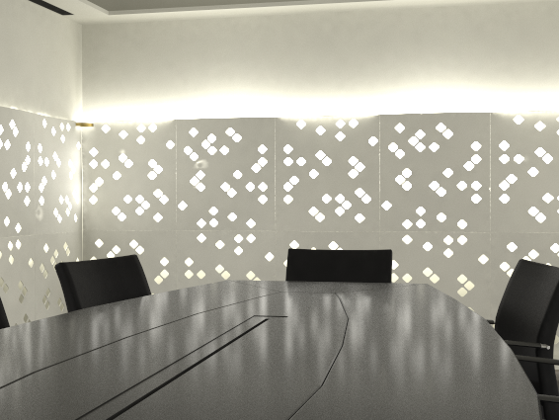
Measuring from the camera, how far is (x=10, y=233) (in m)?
4.47

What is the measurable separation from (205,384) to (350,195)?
3499mm

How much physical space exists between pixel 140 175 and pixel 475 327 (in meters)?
3.38

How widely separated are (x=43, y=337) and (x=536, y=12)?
3.72 meters

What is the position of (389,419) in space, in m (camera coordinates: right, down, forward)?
(0.16, 0.30, 1.25)

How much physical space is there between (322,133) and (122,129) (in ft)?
3.95

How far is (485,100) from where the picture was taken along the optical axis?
489 centimetres

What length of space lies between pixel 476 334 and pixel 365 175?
2.95 meters

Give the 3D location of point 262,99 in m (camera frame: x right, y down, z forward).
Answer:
(-0.10, -0.65, 5.16)

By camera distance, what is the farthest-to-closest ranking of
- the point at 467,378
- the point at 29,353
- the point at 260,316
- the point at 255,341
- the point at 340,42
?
1. the point at 340,42
2. the point at 260,316
3. the point at 255,341
4. the point at 29,353
5. the point at 467,378

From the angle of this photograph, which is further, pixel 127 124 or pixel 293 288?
pixel 127 124

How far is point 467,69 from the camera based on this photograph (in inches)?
193

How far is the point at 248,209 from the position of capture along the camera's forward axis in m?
5.06

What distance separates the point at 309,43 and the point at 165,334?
3.37 m

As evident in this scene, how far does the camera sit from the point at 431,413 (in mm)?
1282

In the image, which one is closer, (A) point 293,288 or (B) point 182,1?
(A) point 293,288

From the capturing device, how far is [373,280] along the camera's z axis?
3382mm

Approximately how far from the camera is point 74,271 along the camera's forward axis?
2866mm

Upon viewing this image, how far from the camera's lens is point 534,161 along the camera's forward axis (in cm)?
471

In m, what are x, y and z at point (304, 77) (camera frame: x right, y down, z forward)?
(0.15, -0.77, 5.10)

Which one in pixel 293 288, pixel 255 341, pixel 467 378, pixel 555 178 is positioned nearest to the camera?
pixel 467 378

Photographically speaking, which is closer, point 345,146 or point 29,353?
point 29,353

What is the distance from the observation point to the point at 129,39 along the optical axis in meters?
5.32
